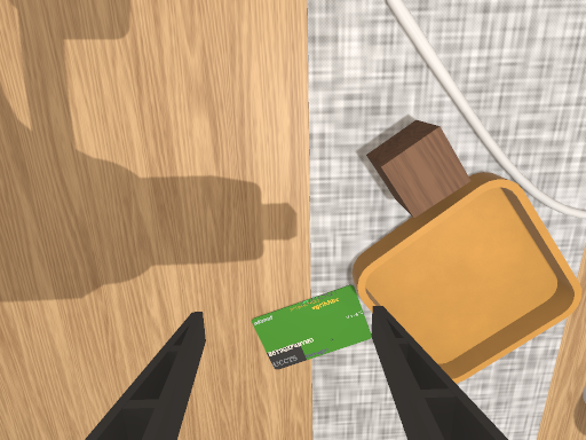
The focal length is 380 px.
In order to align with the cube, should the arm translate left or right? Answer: right
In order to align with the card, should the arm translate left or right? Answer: right
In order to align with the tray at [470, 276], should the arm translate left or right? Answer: right
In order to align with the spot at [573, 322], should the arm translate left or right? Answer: right
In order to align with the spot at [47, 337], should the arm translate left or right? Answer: left
